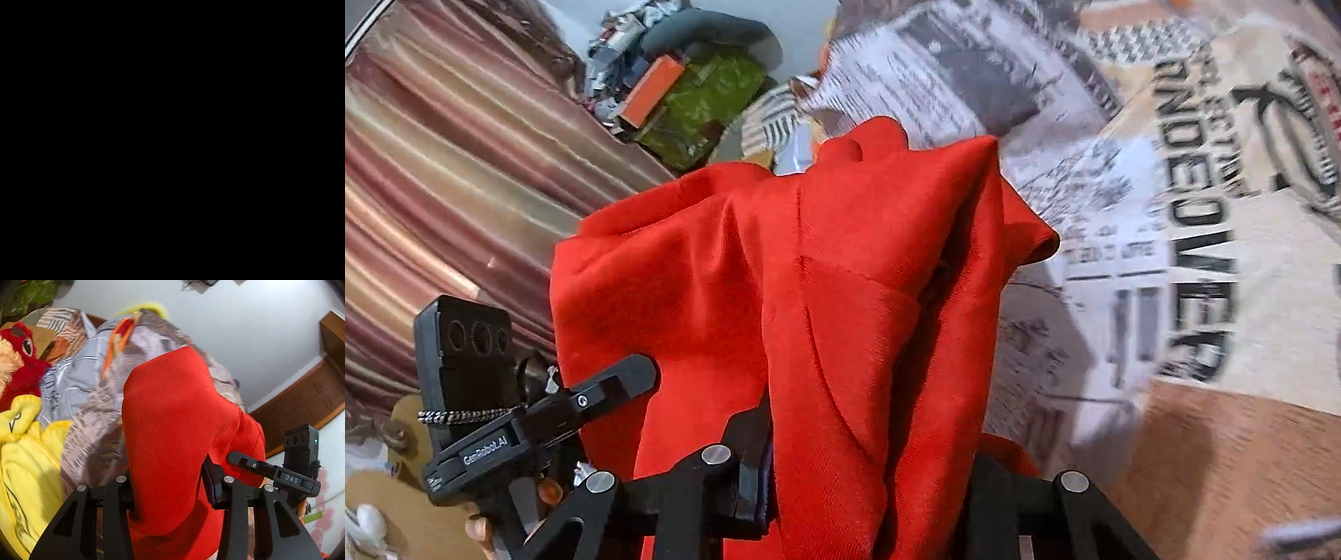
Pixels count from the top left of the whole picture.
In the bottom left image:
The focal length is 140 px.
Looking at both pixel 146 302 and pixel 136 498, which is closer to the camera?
pixel 136 498

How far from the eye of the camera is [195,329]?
3.538 feet

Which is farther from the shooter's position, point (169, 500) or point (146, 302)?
point (146, 302)

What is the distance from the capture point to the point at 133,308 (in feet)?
2.771

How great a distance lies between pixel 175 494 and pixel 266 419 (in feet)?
7.690

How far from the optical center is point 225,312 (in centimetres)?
90.3

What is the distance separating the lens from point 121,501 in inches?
2.40

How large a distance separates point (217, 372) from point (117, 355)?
0.499 m

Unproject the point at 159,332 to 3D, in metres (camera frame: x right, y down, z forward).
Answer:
(-0.039, -0.265, 0.357)

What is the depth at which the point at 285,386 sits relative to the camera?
1653 mm

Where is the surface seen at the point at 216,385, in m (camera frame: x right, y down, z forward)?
(0.198, -0.155, 0.585)

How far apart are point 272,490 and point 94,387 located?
0.325 meters

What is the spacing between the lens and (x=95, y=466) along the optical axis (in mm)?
219

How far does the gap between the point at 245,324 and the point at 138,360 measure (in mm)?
1323

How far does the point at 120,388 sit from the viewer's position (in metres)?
0.314

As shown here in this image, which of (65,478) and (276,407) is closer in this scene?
(65,478)

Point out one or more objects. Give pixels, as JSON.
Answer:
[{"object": "yellow garment", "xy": [25, 453]}]

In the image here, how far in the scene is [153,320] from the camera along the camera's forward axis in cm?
34.1
